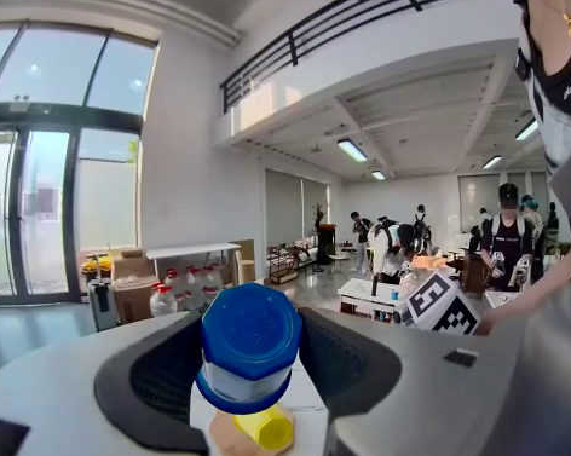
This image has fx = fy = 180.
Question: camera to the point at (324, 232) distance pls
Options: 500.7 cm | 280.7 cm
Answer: 500.7 cm

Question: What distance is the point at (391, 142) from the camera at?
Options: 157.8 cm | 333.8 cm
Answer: 333.8 cm

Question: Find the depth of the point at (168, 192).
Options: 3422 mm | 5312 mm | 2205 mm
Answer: 2205 mm

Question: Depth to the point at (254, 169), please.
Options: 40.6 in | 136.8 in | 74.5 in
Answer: 136.8 in

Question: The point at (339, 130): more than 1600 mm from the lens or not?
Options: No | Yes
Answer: Yes

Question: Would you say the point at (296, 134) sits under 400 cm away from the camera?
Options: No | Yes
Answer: Yes

